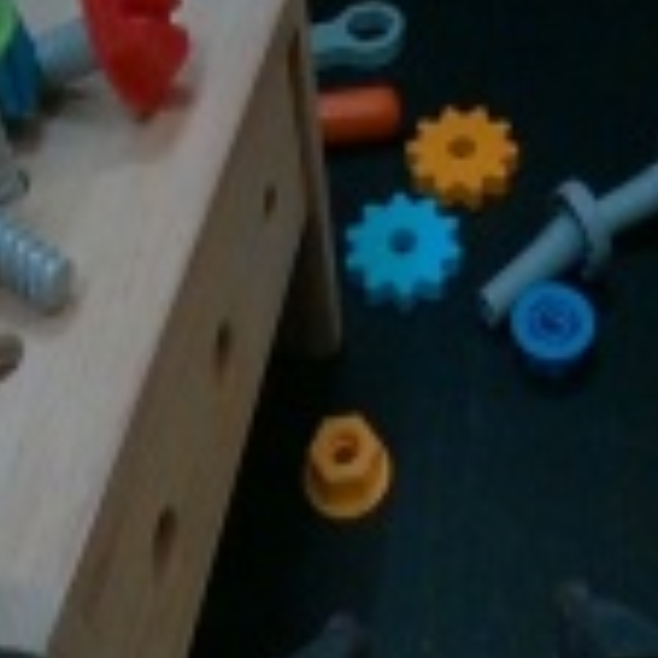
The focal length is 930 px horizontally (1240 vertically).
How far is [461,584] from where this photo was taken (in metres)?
0.301

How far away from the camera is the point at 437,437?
0.339 meters

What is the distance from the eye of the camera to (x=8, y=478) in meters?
0.193

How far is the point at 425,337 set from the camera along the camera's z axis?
36.8 cm

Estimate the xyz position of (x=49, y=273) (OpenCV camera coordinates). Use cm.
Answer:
(-6.0, -0.8, 21.3)

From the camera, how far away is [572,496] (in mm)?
315

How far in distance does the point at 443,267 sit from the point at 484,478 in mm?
84

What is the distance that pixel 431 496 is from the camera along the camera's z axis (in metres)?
0.324

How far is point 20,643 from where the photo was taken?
170mm

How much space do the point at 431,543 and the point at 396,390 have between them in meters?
0.057

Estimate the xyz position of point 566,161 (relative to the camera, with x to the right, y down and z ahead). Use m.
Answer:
(0.108, -0.057, 0.421)

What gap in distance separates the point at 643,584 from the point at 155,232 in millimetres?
175

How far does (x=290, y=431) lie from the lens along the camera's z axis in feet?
1.145

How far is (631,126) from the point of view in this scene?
429 millimetres

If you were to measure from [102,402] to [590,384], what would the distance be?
0.203 meters

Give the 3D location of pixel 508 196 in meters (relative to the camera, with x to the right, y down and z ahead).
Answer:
(0.080, -0.044, 0.412)
